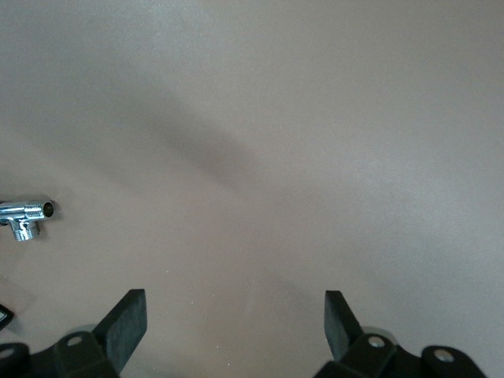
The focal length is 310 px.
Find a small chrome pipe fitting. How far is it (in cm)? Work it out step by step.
Pixel: (26, 216)
Opposite edges: (25, 200), (29, 239)
Apparent size = sqrt((29 - 25)^2 + (239 - 200)^2) = 39 px
Physical size: about 3.8 cm
Distance from the camera = focal length * physical size / apparent size = 310 * 3.8 / 39 = 30.2 cm
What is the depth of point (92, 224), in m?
0.299
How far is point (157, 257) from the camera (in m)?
0.304
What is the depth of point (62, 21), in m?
0.254
